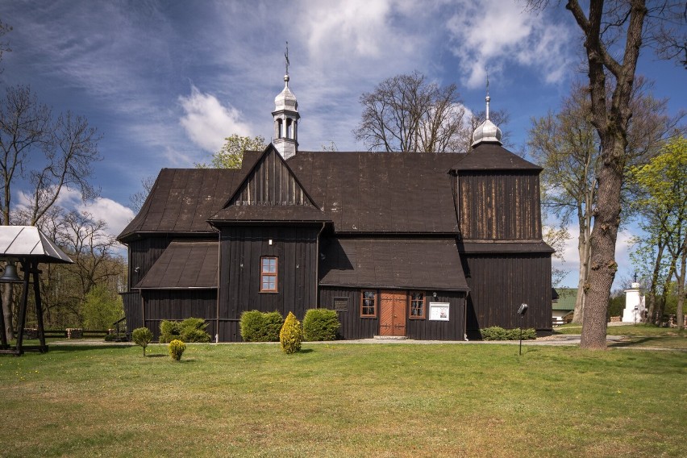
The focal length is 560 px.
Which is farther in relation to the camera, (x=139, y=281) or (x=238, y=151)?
(x=238, y=151)

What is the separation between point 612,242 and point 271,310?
13555mm

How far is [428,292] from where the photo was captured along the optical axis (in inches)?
934

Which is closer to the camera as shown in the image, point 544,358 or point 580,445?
point 580,445

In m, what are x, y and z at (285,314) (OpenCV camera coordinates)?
(-2.52, 3.70, 23.98)

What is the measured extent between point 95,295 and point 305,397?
3273 centimetres

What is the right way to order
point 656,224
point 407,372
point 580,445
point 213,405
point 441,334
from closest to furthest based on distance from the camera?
point 580,445 < point 213,405 < point 407,372 < point 441,334 < point 656,224

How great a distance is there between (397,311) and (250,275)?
6515 mm

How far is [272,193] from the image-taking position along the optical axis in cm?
2438

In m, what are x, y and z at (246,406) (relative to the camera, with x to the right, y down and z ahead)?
(-1.78, 3.26, 10.20)

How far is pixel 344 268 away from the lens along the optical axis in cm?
2472

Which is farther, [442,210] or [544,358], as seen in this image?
[442,210]

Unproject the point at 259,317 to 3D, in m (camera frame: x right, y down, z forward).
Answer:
(-3.44, 3.61, 22.77)

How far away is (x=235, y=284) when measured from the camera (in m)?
24.0

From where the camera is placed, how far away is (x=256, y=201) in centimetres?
2433

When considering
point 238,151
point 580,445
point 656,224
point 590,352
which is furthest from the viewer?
point 238,151

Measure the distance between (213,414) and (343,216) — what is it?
18260 millimetres

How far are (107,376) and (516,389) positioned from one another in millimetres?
9516

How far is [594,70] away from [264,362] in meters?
13.2

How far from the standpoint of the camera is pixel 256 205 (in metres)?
24.3

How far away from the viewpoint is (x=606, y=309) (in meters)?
17.3

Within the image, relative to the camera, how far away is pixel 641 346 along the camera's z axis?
62.2 feet

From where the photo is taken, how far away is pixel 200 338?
22922 millimetres
